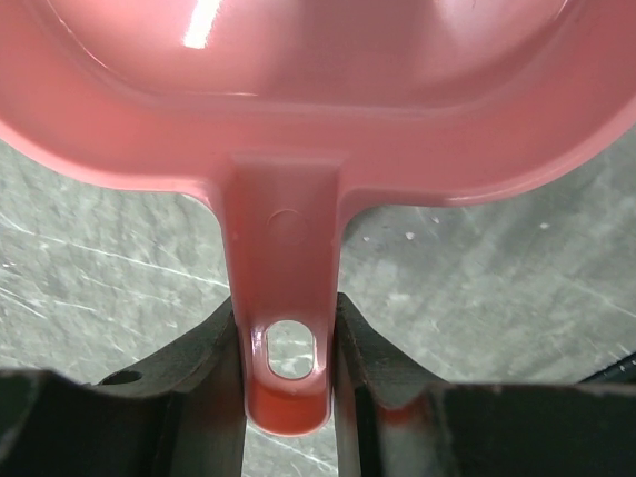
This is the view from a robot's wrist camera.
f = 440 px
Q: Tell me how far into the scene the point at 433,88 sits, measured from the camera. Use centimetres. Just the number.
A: 11.1
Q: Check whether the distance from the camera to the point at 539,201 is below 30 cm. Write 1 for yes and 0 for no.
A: 1
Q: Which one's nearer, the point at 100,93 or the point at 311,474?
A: point at 100,93
